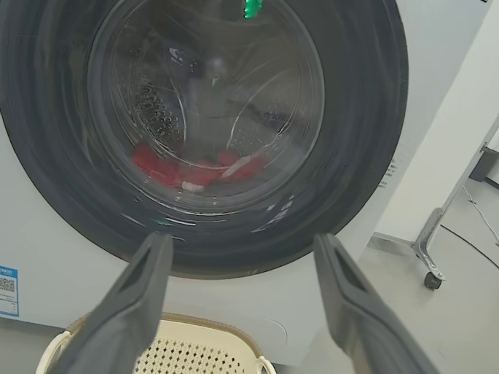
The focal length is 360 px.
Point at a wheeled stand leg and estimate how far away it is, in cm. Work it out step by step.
Pixel: (434, 279)
Opposite edges: (427, 219), (428, 288)
Apparent size = sqrt((428 - 427)^2 + (288 - 219)^2) = 69 px
Physical size: about 22.5 cm
Depth = focal length * physical size / apparent size = 360 * 22.5 / 69 = 117.4 cm
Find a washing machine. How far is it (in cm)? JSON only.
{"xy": [207, 68], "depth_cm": 46.7}
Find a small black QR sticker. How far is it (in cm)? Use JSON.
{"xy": [6, 284], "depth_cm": 53.8}
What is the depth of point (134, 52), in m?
0.438
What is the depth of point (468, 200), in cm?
221.3
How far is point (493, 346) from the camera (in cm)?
95.3
